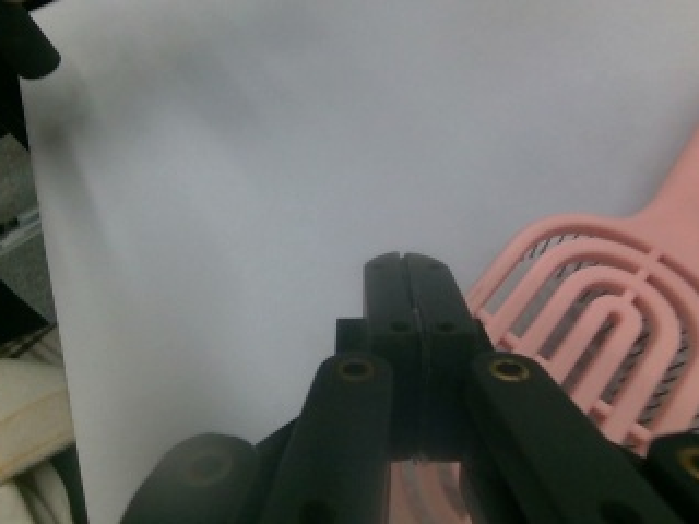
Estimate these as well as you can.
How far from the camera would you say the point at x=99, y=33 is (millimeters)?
329
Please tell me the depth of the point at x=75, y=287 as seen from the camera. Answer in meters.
0.225
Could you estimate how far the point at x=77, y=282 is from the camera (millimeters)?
226
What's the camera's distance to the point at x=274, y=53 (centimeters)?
27.7
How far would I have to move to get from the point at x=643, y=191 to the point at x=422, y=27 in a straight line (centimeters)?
14.7
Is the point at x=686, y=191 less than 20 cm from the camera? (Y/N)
Y
